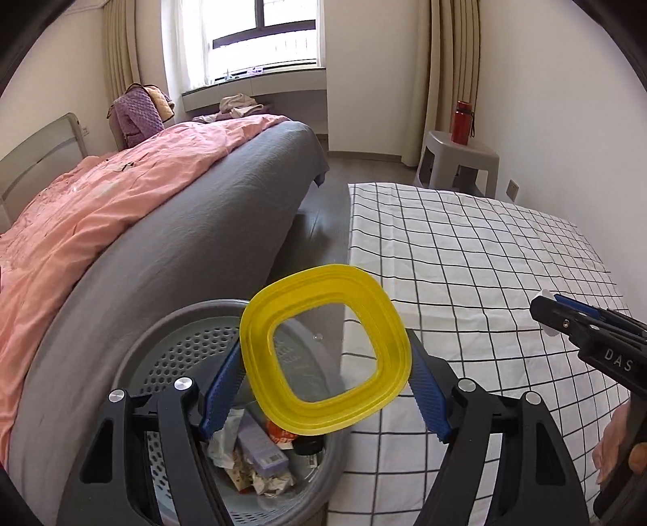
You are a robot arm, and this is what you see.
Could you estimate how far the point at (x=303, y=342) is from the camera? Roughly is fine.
approximately 23 centimetres
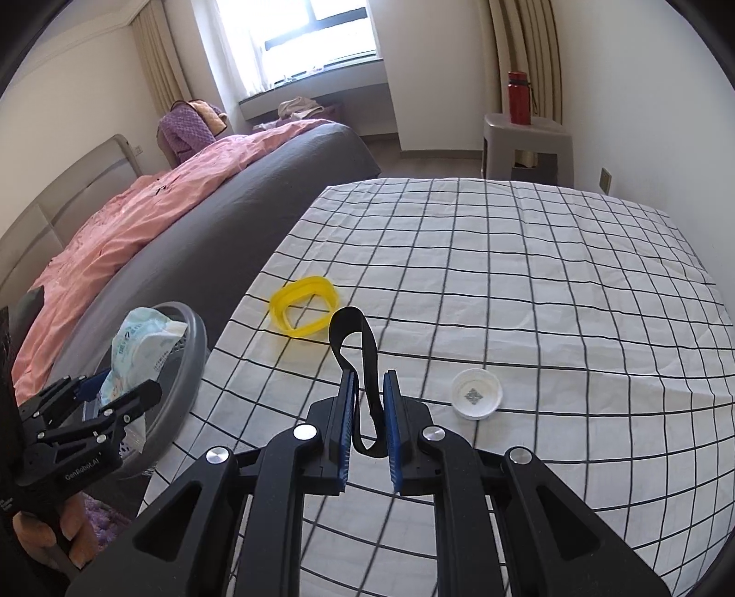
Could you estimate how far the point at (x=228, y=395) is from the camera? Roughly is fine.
approximately 24 centimetres
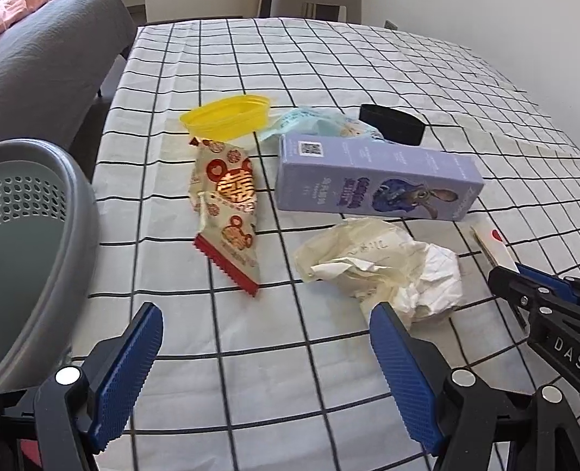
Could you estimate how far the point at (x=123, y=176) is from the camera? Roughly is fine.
approximately 23 centimetres
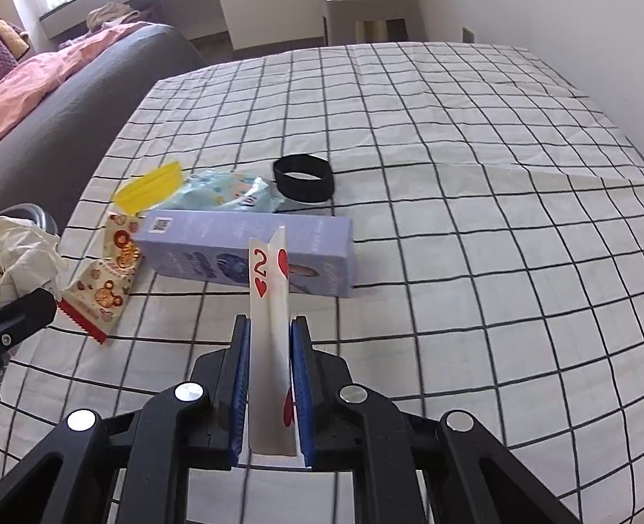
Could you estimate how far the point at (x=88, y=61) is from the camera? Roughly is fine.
approximately 69 centimetres
